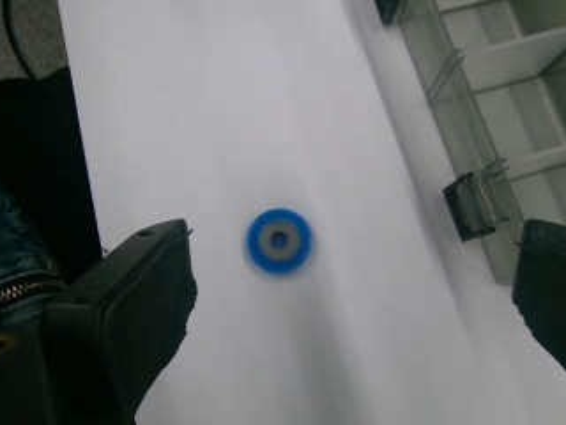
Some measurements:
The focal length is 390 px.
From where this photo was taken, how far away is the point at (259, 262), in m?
That's 0.17 m.
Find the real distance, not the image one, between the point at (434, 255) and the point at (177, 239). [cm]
About 13 cm apart.
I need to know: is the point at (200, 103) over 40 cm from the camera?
no
